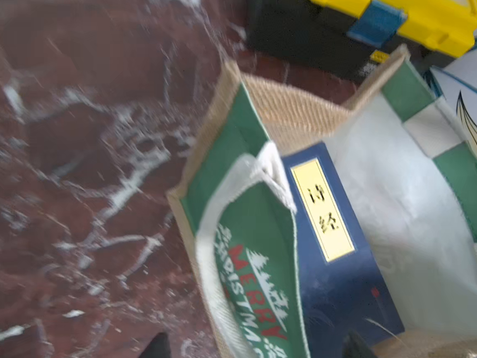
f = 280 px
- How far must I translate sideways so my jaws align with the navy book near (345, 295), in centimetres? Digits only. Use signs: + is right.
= 8.4
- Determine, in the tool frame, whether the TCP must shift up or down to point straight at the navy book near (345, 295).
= down
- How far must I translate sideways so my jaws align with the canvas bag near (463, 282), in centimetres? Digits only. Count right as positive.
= 18.5
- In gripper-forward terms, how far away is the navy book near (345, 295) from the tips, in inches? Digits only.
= 5.0
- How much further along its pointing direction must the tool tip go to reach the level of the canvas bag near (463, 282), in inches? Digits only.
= 4.8
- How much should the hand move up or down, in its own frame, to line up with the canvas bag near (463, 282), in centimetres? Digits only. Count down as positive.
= 9.4
